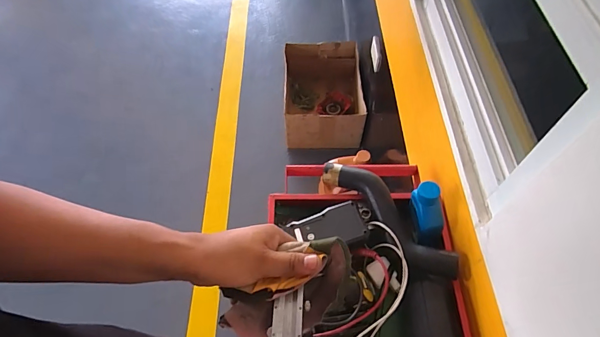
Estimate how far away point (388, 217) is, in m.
0.651
